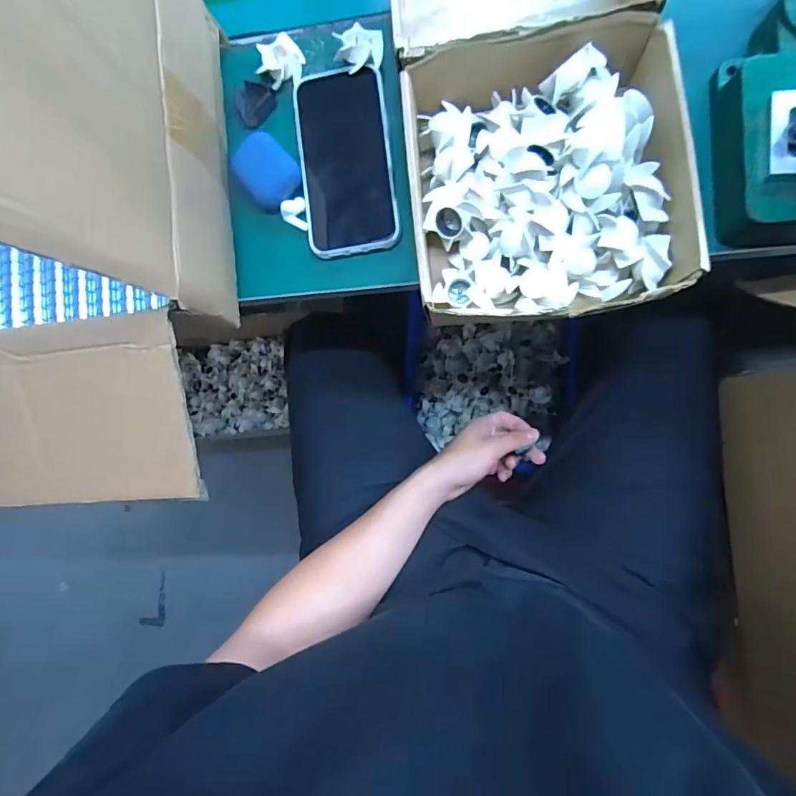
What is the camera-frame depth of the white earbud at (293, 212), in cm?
43.3
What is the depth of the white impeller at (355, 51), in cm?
42.4
